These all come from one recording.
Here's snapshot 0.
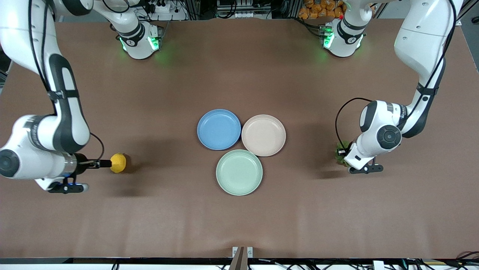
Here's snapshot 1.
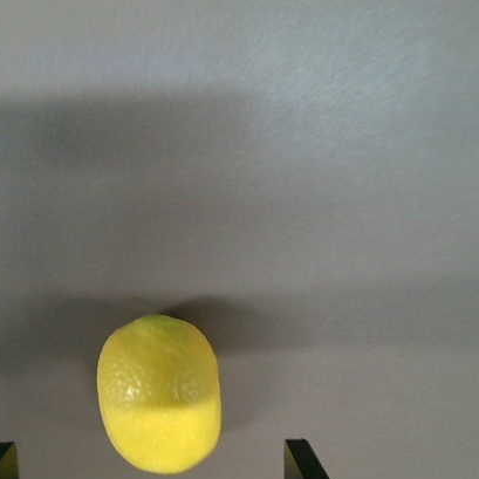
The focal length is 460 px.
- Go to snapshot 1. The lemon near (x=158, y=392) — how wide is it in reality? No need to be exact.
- 60 millimetres
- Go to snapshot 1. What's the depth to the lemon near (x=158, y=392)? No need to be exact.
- 208 millimetres
